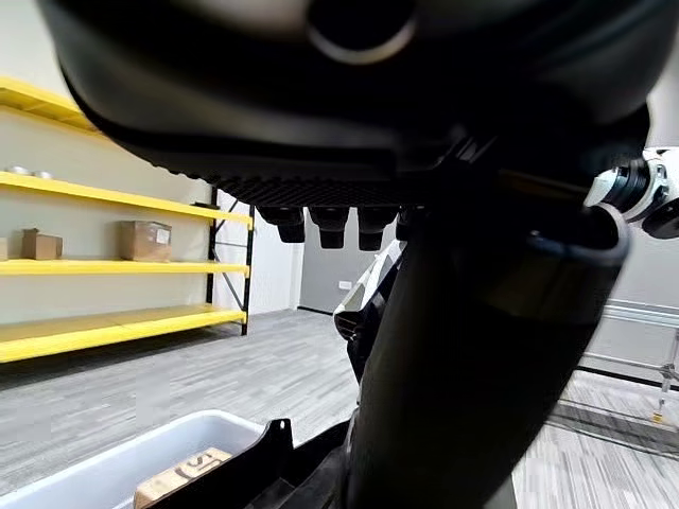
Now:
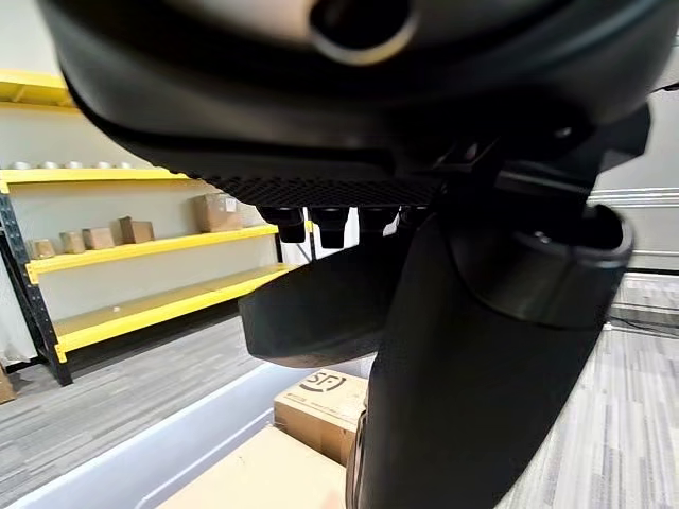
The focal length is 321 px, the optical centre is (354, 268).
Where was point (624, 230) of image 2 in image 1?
on the gripper
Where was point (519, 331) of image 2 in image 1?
on the gripper
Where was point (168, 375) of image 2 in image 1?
[33, 424]
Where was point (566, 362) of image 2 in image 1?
on the gripper
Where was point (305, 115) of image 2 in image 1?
on the gripper
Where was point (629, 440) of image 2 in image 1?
out of view
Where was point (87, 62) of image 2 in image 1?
on the gripper
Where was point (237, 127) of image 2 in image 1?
on the gripper
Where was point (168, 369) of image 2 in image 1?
[35, 416]
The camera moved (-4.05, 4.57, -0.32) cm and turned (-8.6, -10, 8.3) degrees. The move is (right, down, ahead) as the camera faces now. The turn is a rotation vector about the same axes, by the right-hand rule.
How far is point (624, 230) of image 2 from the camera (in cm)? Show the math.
In image 1: it moves with the camera, so can't triangulate
Depth by eye ≈ 5.8 cm
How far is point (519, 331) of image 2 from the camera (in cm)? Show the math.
In image 1: it moves with the camera, so can't triangulate
Depth by eye ≈ 6.2 cm
